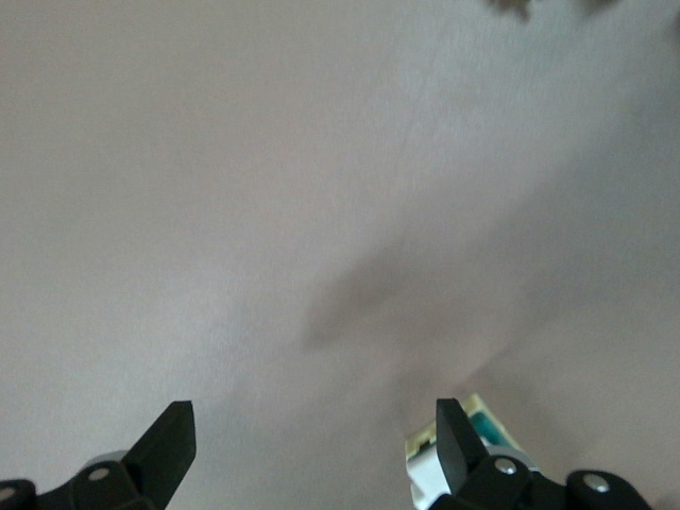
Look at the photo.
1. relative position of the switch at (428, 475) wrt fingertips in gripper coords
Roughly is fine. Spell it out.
two inches right, two inches down, one inch forward
